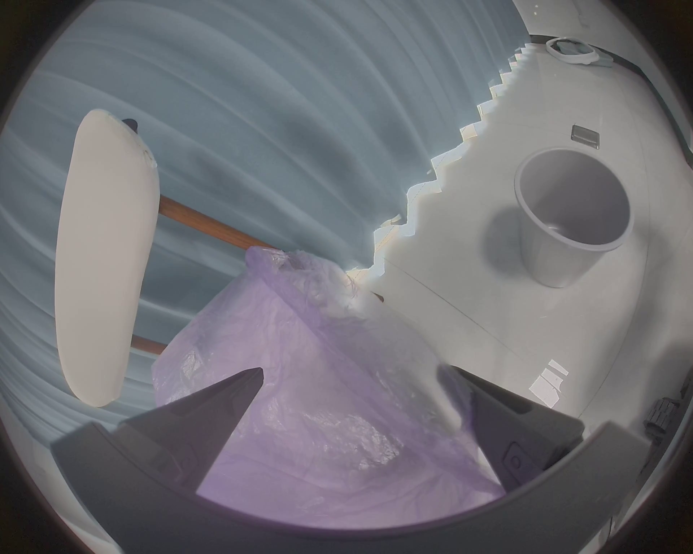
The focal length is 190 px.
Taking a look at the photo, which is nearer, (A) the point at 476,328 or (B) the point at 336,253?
(A) the point at 476,328

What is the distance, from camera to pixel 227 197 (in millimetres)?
376

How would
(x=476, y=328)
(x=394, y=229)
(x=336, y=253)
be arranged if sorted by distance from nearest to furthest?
(x=476, y=328), (x=336, y=253), (x=394, y=229)

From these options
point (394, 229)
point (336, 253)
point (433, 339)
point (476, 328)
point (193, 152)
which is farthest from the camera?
point (394, 229)

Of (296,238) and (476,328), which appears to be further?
(296,238)

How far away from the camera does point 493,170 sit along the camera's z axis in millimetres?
497

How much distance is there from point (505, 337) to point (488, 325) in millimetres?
51

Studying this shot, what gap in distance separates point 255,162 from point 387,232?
18.56 inches

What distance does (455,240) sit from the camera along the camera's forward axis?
1.719 ft

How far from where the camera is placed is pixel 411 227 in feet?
2.154

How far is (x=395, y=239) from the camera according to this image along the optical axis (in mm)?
684

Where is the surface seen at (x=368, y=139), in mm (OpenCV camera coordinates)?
(65, -416, 479)

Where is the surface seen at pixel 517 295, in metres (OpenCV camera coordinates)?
(0.417, 0.042, 0.355)

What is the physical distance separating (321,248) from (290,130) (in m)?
0.321

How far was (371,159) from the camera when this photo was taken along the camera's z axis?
1.540ft

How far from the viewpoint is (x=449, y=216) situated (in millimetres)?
565

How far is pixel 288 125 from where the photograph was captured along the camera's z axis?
348 mm

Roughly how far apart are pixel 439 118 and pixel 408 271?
0.567 m

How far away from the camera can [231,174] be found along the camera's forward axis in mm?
310

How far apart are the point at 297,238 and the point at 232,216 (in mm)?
181

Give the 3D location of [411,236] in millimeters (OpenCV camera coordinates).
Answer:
(233, -148, 642)

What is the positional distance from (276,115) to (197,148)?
0.190m
